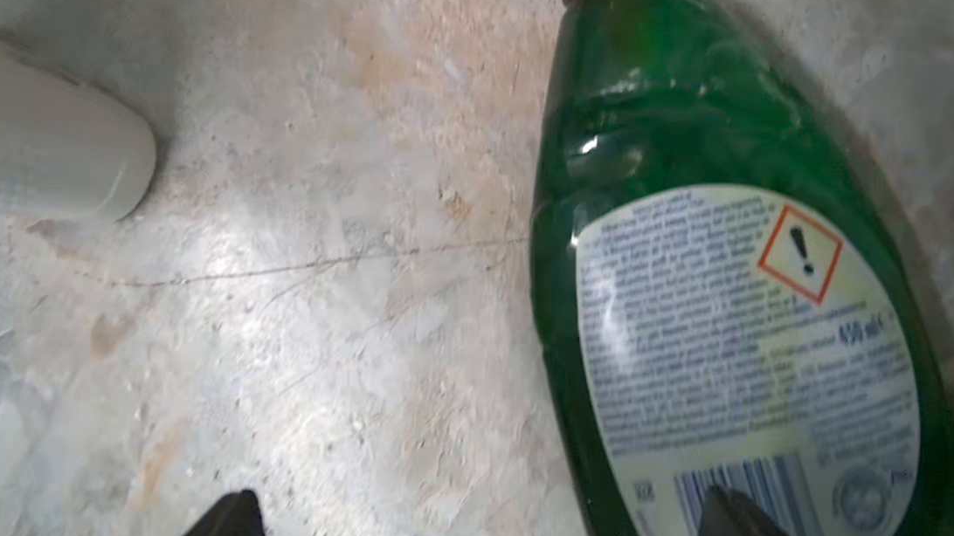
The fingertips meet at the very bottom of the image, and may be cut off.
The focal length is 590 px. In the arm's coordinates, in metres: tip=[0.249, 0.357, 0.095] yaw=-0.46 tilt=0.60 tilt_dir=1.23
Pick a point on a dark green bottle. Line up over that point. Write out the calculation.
Dark green bottle: at (703, 146)
Where the gripper would land: (495, 407)
Offset right in the image: about 0.051 m
Offset up in the image: about 0.066 m
Image right, in the arm's axes = (cos(yaw), sin(yaw)) = (cos(-0.46), sin(-0.46)) = (0.896, -0.444)
Image up, in the arm's axes = (-sin(yaw), cos(yaw)) = (0.444, 0.896)
Move = offset right * image right + offset up * image up = 0.051 * (0.896, -0.444) + 0.066 * (0.444, 0.896) = (0.075, 0.036) m
New position = tip + move = (0.249, 0.357) + (0.075, 0.036) = (0.324, 0.393) m
Length of the move = sqrt(0.075^2 + 0.036^2) = 0.083 m
Lined up before the move (within 0.02 m)? 0.083 >= 0.02, so no
